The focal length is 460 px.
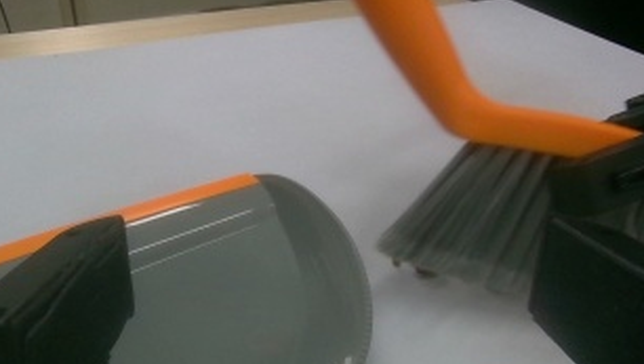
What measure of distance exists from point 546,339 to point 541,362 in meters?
0.014

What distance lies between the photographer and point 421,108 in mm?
373

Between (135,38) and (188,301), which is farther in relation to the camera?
(135,38)

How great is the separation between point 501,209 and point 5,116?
11.34 inches

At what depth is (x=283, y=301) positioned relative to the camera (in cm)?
20.1

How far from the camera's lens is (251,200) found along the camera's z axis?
243 mm

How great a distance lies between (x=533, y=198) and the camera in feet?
0.666

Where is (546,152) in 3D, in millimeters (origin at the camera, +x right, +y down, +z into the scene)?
(90, -12, 193)

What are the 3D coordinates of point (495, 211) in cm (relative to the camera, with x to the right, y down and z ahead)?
(7.5, 1.3, 20.3)

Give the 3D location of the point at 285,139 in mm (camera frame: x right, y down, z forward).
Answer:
(-25, -28, 305)

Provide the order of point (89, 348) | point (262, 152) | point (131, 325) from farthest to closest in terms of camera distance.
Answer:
point (262, 152)
point (131, 325)
point (89, 348)

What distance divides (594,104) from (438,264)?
0.318m

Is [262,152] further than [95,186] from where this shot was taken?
Yes

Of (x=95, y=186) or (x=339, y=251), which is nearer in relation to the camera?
(x=339, y=251)

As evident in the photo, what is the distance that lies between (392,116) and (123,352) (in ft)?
0.838

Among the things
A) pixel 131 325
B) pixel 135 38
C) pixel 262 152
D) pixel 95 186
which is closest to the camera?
pixel 131 325

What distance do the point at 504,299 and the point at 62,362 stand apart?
21.1 centimetres

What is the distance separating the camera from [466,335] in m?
0.207

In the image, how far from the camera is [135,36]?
430 mm

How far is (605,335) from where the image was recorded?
0.079 metres

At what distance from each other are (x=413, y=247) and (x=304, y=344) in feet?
0.218

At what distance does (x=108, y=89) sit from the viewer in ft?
1.039

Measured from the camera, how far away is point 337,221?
0.683 feet
